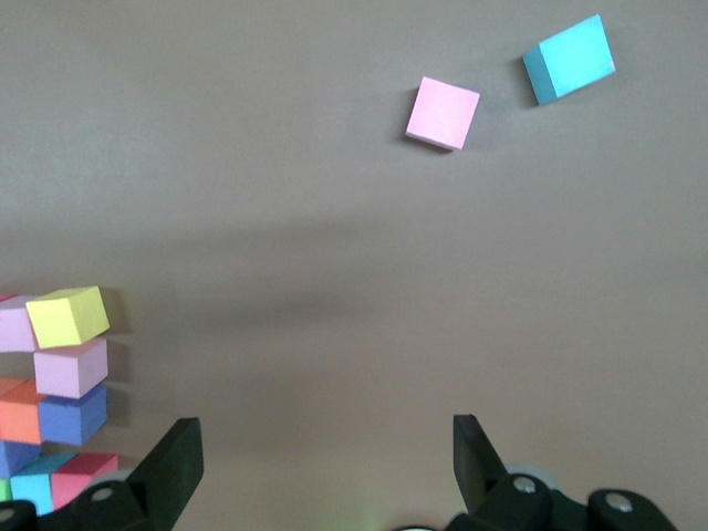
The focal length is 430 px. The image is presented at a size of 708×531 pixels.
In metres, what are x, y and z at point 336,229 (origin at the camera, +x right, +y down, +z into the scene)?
(-0.025, -0.048, 0.548)

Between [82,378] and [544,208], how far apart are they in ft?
2.10

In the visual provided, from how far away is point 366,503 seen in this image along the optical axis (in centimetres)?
64.6

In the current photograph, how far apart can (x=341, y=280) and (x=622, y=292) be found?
1.175ft

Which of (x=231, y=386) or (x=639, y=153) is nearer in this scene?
(x=639, y=153)

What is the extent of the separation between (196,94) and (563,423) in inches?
25.53

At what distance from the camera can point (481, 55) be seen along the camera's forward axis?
0.49 metres

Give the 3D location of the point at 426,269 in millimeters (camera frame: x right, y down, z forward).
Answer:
(90, 3, 551)

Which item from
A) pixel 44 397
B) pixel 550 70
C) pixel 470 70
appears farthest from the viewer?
pixel 44 397

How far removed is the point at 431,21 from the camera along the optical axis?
482mm

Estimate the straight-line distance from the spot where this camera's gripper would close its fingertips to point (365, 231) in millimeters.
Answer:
397

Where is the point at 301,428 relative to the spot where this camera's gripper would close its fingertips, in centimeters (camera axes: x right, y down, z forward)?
(-7.0, 17.6, 45.9)

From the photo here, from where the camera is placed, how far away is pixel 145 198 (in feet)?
1.83

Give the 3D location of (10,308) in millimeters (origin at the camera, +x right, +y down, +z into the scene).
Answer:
(-450, 53, 551)

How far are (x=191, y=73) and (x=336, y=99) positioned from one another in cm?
18.0

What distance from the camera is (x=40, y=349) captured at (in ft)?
1.84

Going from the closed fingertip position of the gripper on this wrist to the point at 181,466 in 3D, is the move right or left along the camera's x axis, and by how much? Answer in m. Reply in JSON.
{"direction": "left", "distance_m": 0.044}

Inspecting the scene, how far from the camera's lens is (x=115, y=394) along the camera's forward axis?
0.64m

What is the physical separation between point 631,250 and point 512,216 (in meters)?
0.15

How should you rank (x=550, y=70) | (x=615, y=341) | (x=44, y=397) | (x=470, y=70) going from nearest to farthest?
(x=550, y=70), (x=470, y=70), (x=615, y=341), (x=44, y=397)

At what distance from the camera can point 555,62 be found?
42.9 cm

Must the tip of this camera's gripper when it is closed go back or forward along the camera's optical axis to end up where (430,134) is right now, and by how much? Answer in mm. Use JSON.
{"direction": "forward", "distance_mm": 293}

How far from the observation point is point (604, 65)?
0.43 metres

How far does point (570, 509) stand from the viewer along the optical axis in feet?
0.34

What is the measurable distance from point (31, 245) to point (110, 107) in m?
0.23

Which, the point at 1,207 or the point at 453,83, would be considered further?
the point at 1,207
